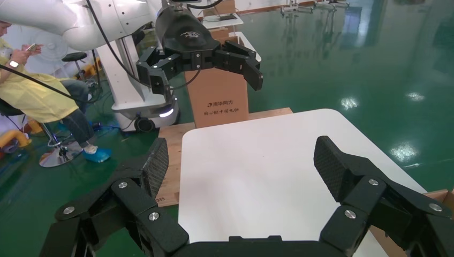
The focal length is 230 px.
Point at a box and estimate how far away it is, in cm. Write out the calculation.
Location: (218, 88)
Edge pixels: (190, 100), (246, 91)
Apparent size = sqrt((246 - 190)^2 + (100 - 91)^2) = 57 px
Actual size ≈ 35.2 cm
Distance = focal length * actual size / apparent size = 230 * 35.2 / 57 = 142.0 cm
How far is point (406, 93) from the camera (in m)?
2.017
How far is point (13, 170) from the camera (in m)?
1.871
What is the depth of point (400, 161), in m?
1.428
